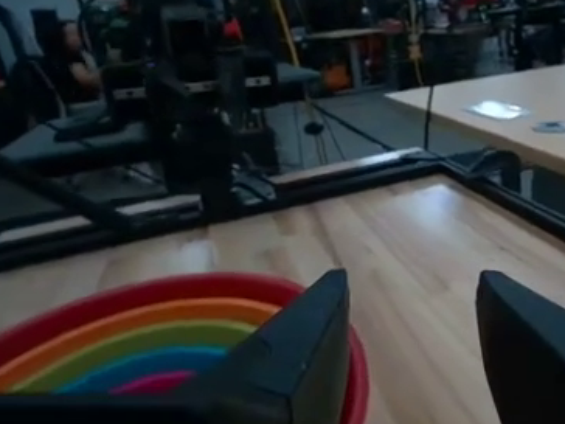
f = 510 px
I need to move sideways to line up with the red bowl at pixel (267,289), and the move is 3 inches to the left.
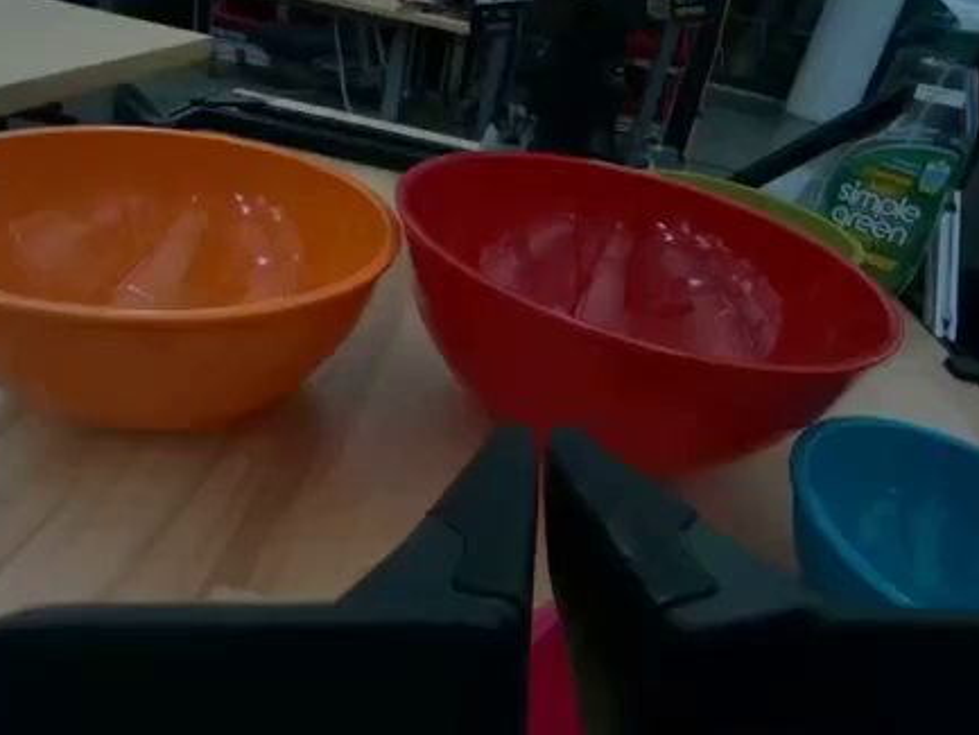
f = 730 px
I need to move sideways to line up with the bowl at pixel (141,267), and the move is 8 inches to the left.
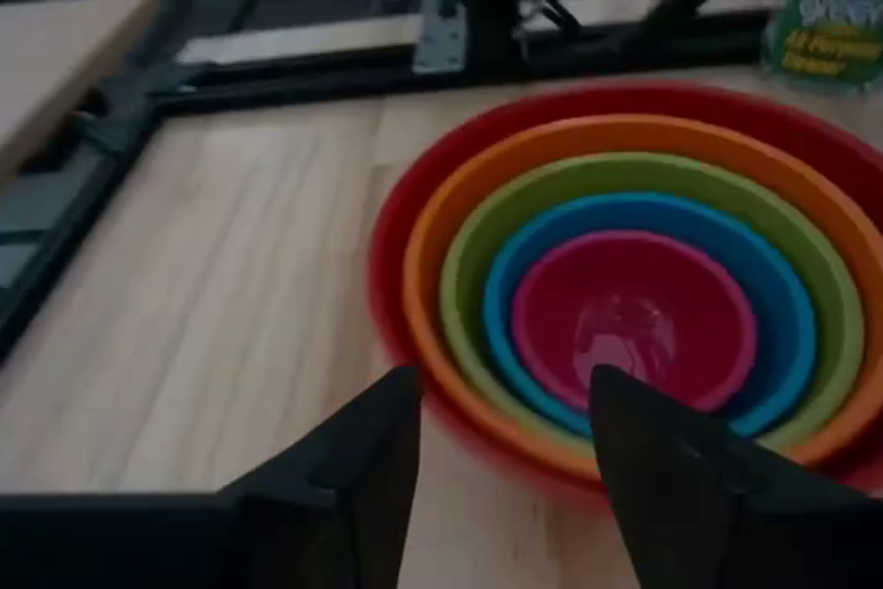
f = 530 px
I need to move sideways to line up with the small red bowl at pixel (648,305), and the move is 3 inches to the right.
